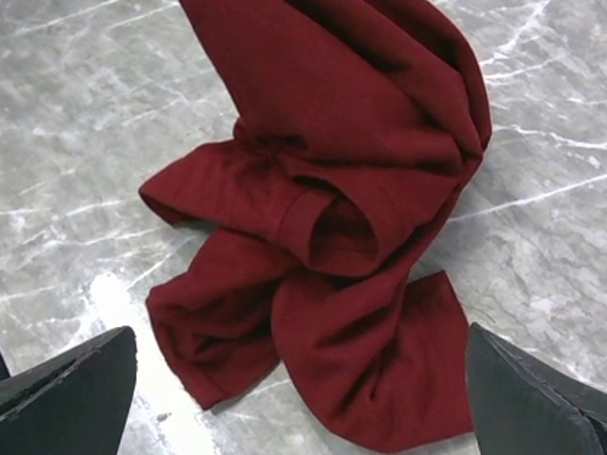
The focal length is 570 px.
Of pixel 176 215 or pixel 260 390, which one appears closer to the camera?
pixel 260 390

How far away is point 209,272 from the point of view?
0.31m

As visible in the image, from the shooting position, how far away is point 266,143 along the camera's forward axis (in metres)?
0.33

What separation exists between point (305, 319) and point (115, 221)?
0.18 metres

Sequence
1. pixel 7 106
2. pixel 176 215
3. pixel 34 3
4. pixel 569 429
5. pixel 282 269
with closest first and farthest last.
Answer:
pixel 569 429
pixel 282 269
pixel 176 215
pixel 7 106
pixel 34 3

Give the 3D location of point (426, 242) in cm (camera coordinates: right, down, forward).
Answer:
(6.8, 0.8, 31.3)

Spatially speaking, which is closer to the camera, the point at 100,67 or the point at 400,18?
the point at 400,18

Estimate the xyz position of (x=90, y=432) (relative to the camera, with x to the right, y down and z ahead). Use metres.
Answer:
(-0.045, 0.043, 0.119)

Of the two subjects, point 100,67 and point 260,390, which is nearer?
point 260,390

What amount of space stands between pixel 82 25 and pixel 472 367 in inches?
18.82

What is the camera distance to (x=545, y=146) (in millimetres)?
379

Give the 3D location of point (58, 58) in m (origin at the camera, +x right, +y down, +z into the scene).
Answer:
(-0.203, -0.139, 0.489)

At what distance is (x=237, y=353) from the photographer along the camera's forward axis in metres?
0.34

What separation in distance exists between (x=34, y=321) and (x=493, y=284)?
0.980 feet

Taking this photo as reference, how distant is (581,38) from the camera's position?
41.4 centimetres

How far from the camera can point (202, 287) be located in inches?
12.00

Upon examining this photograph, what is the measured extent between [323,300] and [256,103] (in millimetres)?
110

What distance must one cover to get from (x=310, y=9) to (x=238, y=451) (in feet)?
0.79

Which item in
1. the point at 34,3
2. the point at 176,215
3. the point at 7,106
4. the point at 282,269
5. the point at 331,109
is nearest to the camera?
the point at 331,109

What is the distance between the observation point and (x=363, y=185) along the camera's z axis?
0.29 m

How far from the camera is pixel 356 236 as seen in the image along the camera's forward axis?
1.039 feet

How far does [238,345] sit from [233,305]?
0.103ft

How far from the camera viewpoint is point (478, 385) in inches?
5.24
